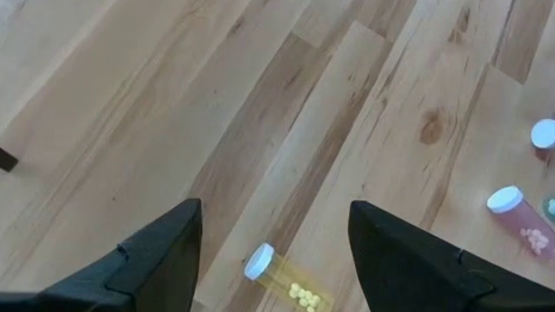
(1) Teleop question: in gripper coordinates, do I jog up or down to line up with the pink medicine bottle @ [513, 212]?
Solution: down
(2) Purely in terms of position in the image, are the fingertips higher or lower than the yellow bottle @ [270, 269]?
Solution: higher
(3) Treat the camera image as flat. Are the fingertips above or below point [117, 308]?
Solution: above
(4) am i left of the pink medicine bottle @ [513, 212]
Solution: yes
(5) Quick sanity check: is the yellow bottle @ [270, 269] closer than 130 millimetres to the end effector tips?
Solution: no
